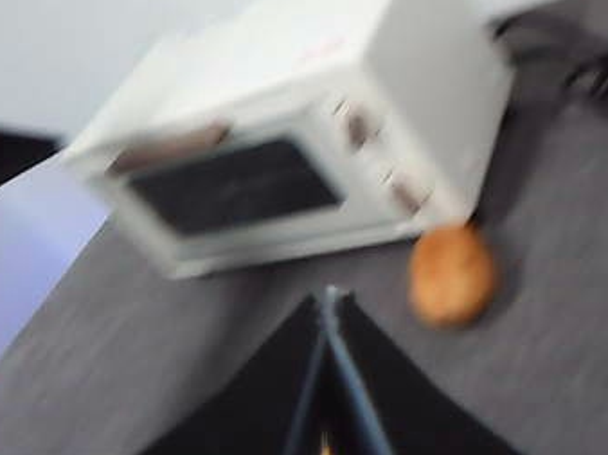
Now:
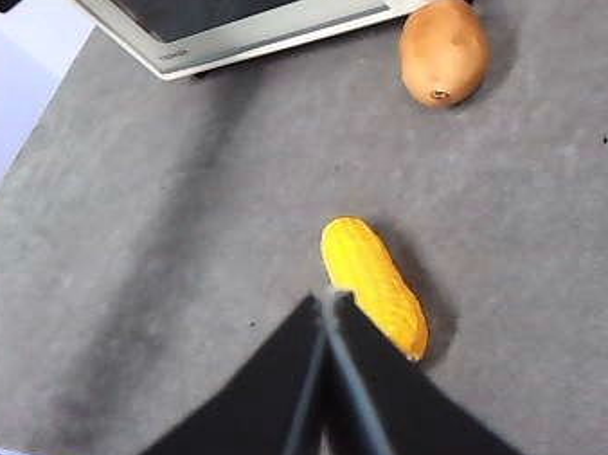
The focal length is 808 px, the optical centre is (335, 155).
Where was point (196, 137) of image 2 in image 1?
[200, 337]
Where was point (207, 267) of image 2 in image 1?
out of view
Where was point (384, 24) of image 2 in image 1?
[395, 243]
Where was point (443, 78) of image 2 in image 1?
[450, 302]
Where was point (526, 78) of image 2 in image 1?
[531, 308]
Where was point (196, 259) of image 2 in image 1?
out of view
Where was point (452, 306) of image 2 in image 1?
out of view
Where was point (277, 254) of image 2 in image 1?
out of view
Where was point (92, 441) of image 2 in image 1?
out of view
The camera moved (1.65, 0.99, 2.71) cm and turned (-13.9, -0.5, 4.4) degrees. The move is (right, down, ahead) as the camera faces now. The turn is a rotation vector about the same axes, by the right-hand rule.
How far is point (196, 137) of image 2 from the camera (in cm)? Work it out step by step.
Same point in image 1: (200, 337)
Lens distortion: small
Without the rotation = (200, 337) rotated by (13.9, 0.5, -4.4) degrees = (217, 147)
Parallax in x = 217 − 196 = 21 px
Pixels from centre = 217 − 335 = -118 px
Depth = (focal length × move right − pixels from centre × move ahead) / parallax = (808 × 1.65 − (-118) × 2.71) / 21 = (1333.2 − (-319.78)) / 21 = 1652.98 / 21 = 78.7 cm
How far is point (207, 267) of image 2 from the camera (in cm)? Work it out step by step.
Same point in image 1: out of view, so can't triangulate
Estimated depth ≈ 66.3 cm
